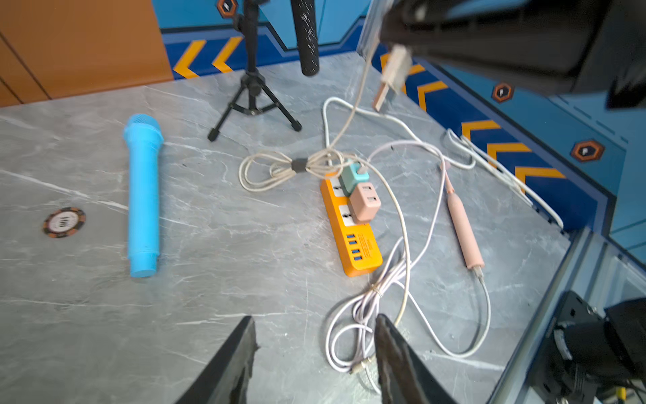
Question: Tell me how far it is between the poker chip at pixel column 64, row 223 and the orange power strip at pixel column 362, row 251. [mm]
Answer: Best guess: 386 mm.

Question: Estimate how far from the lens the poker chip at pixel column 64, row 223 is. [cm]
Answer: I'd say 28.4 cm.

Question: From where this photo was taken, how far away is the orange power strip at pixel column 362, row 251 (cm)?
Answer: It's roughly 32.1 cm from the lens.

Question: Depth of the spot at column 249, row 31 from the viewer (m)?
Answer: Depth: 0.332 m.

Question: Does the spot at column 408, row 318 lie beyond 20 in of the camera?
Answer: no

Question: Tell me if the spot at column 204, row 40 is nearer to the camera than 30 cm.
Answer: no

